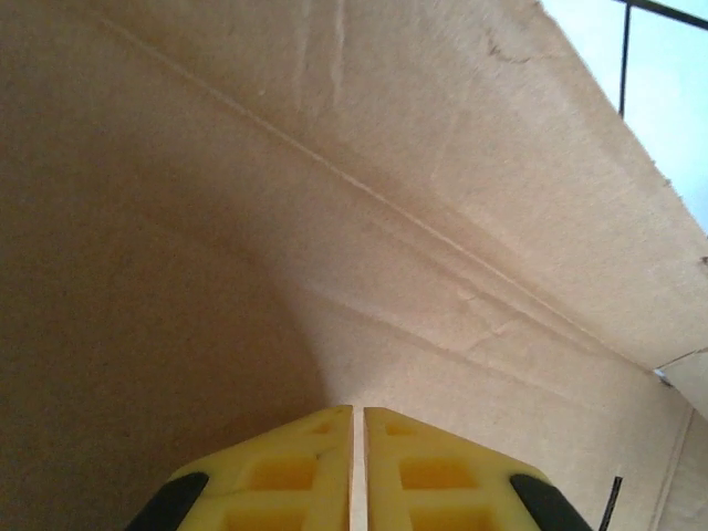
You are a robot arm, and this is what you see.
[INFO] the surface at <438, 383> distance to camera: 12.3 centimetres
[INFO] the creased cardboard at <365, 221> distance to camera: 10.2 centimetres
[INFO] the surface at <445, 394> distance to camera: 12.6 centimetres
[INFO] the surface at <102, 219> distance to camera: 7.3 centimetres
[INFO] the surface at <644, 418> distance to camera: 21.0 centimetres
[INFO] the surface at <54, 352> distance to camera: 7.2 centimetres
